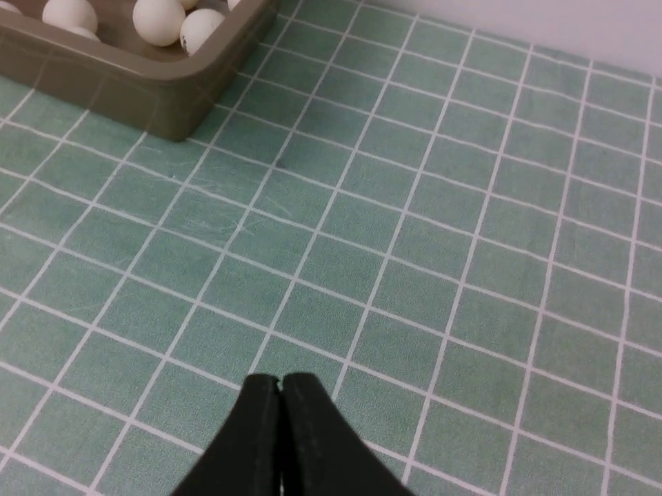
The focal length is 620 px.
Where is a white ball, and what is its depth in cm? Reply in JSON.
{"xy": [157, 33], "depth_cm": 46.5}
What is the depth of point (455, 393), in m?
0.34
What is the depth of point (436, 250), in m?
0.40
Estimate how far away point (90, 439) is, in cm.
32.4
